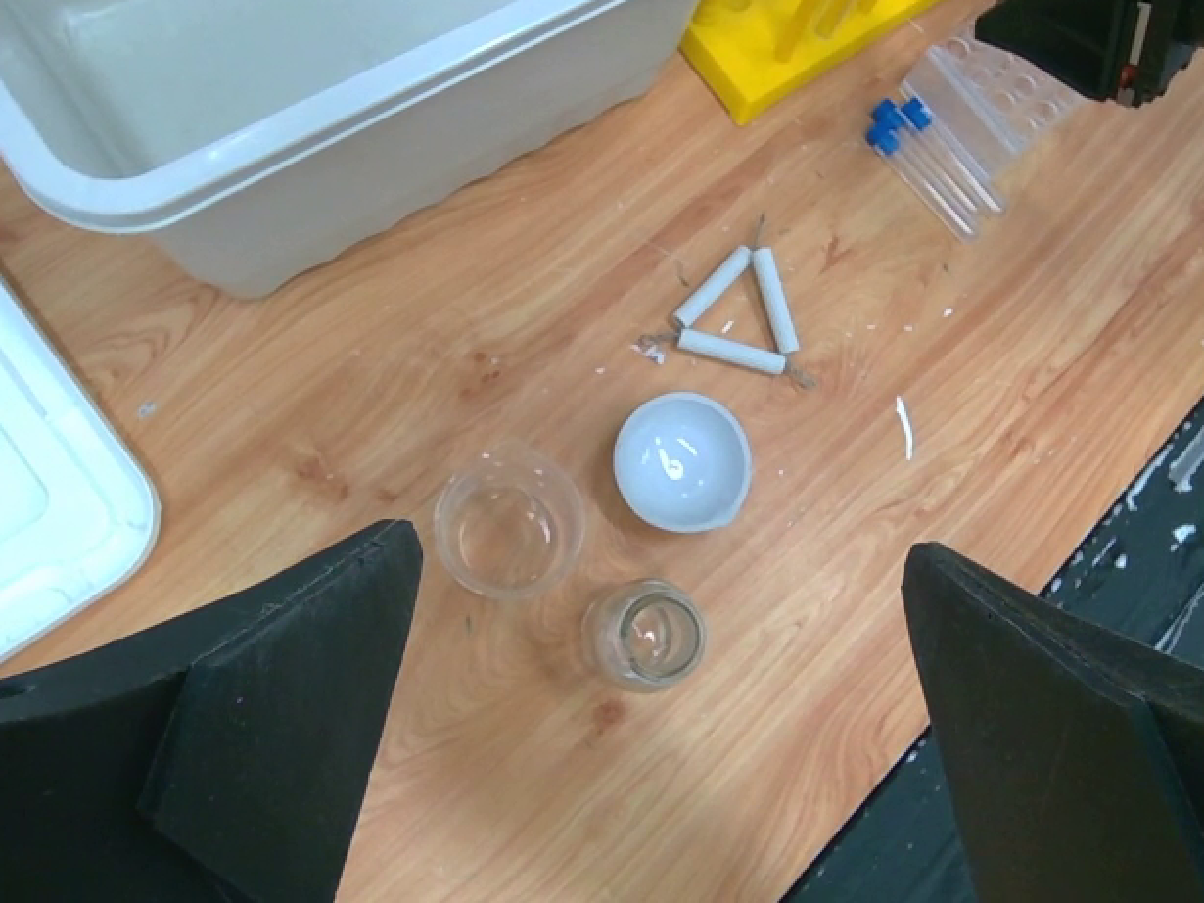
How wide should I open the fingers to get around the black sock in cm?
Black sock not found.
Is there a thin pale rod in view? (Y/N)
Y.
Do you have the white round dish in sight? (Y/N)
Y.
